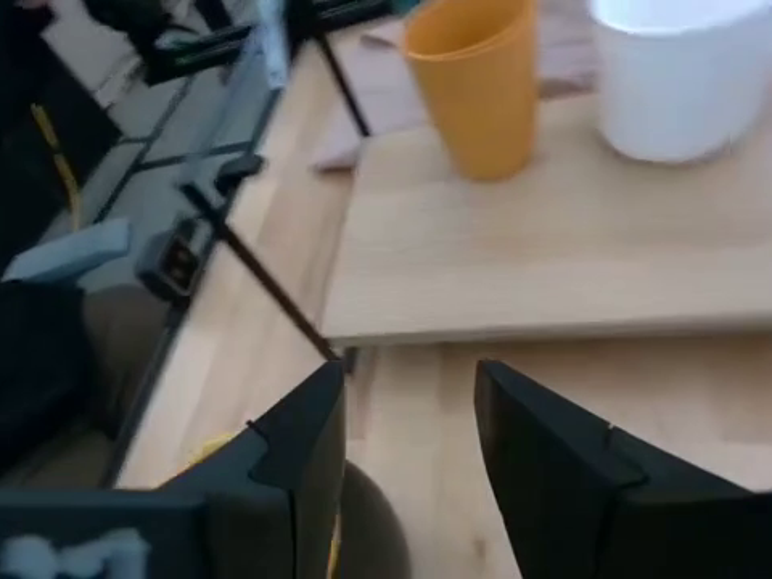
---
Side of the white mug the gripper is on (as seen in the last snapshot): left
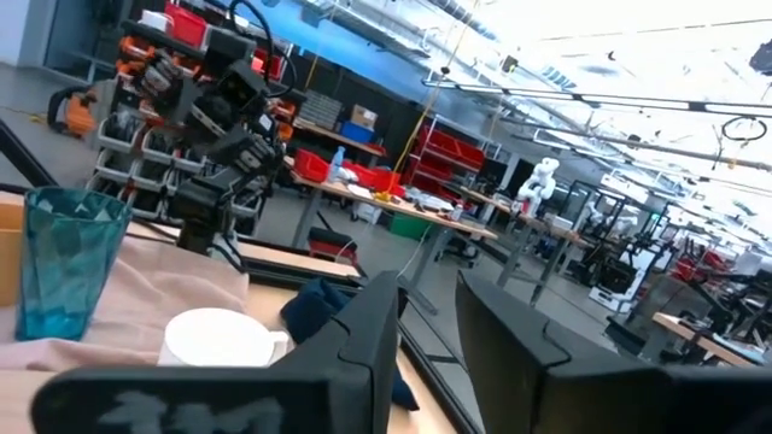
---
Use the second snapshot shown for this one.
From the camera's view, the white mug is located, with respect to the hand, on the left.
